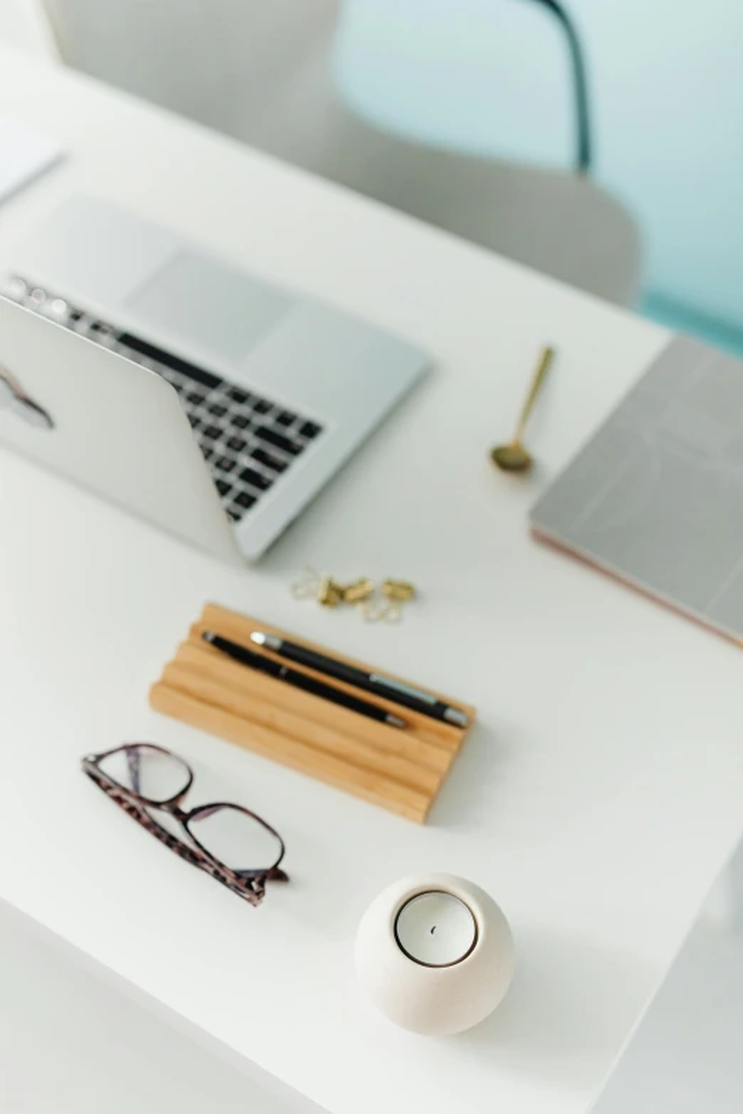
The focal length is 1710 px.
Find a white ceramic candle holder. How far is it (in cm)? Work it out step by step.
Position in the image: (434, 953)
Edge pixels: (392, 885), (477, 1022)
Span in pixels = sqrt((477 - 392)^2 + (1022 - 885)^2) = 161 px
Physical span: about 8.2 cm
Depth = focal length * physical span / span in pixels = 1710 * 8.2 / 161 = 87.1 cm
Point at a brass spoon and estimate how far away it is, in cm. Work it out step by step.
Position in the image: (515, 447)
Edge pixels: (506, 471), (548, 347)
Span in pixels = sqrt((548 - 506)^2 + (471 - 347)^2) = 131 px
Physical span: about 8.7 cm
Depth = focal length * physical span / span in pixels = 1710 * 8.7 / 131 = 113.6 cm
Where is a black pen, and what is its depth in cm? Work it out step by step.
Position in the image: (362, 679)
Edge pixels: (251, 633), (464, 719)
Span in pixels = sqrt((464 - 251)^2 + (719 - 633)^2) = 230 px
Physical span: about 13.5 cm
Depth = focal length * physical span / span in pixels = 1710 * 13.5 / 230 = 100.4 cm
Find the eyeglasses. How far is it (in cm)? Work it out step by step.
Position in the image: (199, 824)
Edge pixels: (87, 754), (286, 881)
Span in pixels = sqrt((286 - 87)^2 + (881 - 754)^2) = 236 px
Physical span: about 13.3 cm
Depth = focal length * physical span / span in pixels = 1710 * 13.3 / 236 = 96.4 cm
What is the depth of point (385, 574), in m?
1.077
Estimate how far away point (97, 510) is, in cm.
110.7
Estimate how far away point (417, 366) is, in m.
1.186
